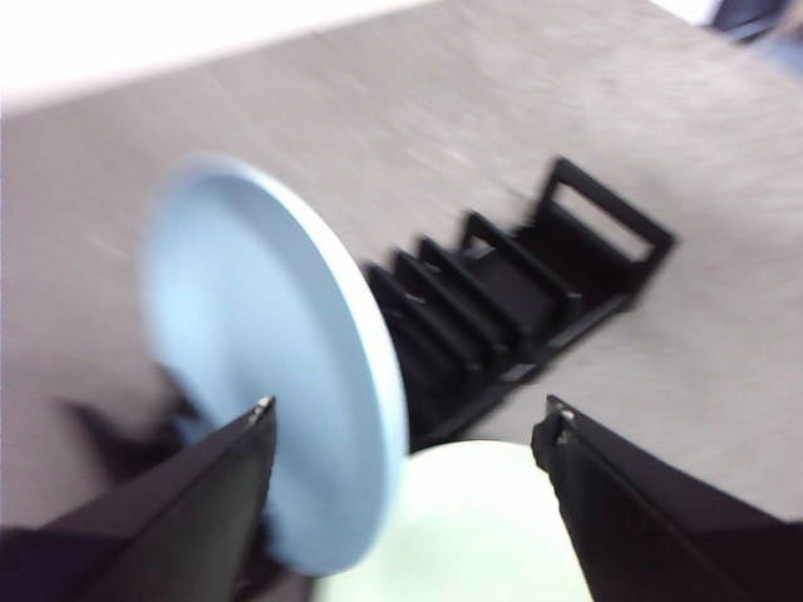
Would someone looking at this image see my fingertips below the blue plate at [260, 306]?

yes

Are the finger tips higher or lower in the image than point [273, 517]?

higher

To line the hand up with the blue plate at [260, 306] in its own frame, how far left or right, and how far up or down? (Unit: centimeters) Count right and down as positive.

[-7.9, 3.6]

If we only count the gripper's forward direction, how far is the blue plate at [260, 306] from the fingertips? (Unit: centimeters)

16.6

